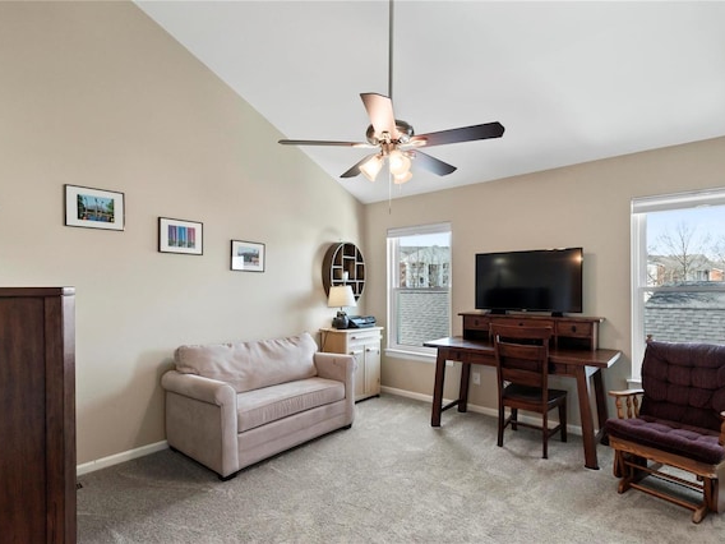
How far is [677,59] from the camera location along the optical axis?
7.74 feet

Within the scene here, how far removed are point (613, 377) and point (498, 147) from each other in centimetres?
221

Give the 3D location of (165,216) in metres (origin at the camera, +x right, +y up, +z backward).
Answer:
(-1.60, 0.45, -3.29)

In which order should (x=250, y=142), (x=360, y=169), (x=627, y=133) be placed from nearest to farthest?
(x=360, y=169), (x=627, y=133), (x=250, y=142)

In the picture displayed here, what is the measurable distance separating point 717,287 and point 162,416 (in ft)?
14.6

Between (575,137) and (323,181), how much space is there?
2591mm

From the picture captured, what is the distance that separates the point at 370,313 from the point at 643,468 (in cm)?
320

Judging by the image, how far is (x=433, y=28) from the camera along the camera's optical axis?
2559 millimetres

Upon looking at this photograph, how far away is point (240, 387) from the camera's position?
327 cm

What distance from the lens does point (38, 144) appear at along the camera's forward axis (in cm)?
268

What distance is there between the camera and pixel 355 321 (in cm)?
456

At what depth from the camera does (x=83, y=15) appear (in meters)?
2.85

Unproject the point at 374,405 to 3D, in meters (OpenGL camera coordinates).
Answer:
(0.14, -1.46, -4.39)

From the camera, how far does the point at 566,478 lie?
270 cm

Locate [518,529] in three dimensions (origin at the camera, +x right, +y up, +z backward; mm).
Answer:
(848, -1394, -2151)

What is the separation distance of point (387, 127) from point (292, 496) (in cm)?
227

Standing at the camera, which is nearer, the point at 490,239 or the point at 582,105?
the point at 582,105

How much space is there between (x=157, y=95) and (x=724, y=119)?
4.20 metres

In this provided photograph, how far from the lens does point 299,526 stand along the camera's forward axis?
221 centimetres

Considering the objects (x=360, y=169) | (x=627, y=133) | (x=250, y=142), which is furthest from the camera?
(x=250, y=142)

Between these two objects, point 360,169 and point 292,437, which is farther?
point 292,437

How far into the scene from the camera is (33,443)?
1.20 metres

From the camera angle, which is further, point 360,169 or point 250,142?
point 250,142
